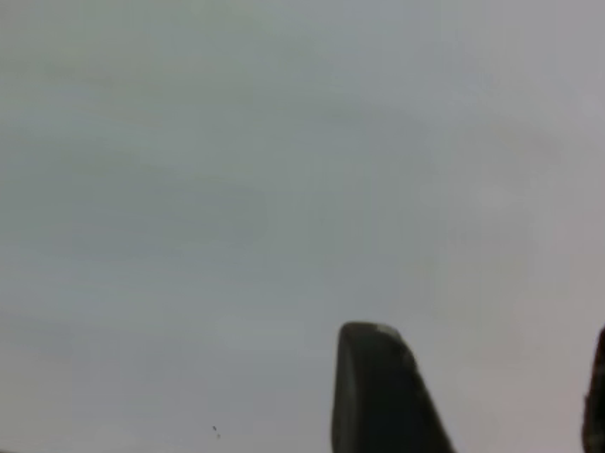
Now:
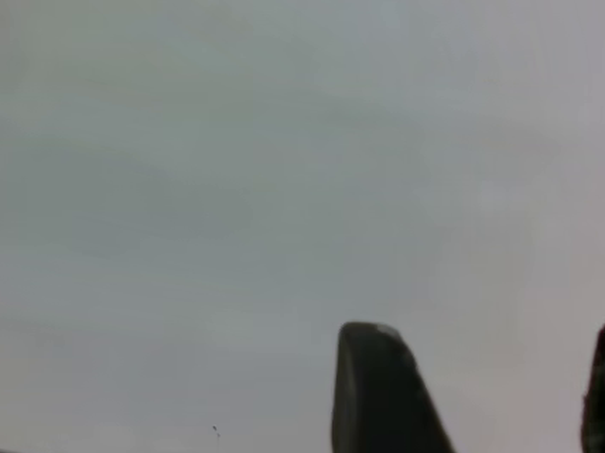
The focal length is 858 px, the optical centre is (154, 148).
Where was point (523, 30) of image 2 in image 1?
[524, 30]
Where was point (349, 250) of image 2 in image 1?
[349, 251]
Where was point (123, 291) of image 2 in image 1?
[122, 292]
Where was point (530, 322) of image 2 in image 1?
[530, 323]
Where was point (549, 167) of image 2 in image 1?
[549, 167]
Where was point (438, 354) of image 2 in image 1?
[438, 356]
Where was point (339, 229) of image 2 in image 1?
[339, 230]
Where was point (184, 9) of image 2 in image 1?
[184, 9]
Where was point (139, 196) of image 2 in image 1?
[138, 197]
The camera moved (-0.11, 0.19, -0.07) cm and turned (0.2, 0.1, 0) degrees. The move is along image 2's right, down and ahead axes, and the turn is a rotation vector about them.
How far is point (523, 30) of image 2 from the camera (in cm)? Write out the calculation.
Match in image 1: (524, 30)
Lens distortion: small
Corrected for the turn = (524, 30) rotated by (-0.2, -0.1, 0) degrees = (522, 33)
Shift in y = 33 - 30 = 3 px, too small to triangulate
Depth: about 56.0 cm
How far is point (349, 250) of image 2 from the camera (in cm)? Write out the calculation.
Match in image 1: (349, 251)
Lens distortion: small
Corrected for the turn = (349, 251) rotated by (-0.2, -0.1, 0) degrees = (348, 254)
Shift in y = 254 - 250 = 4 px, too small to triangulate
Depth: about 49.0 cm
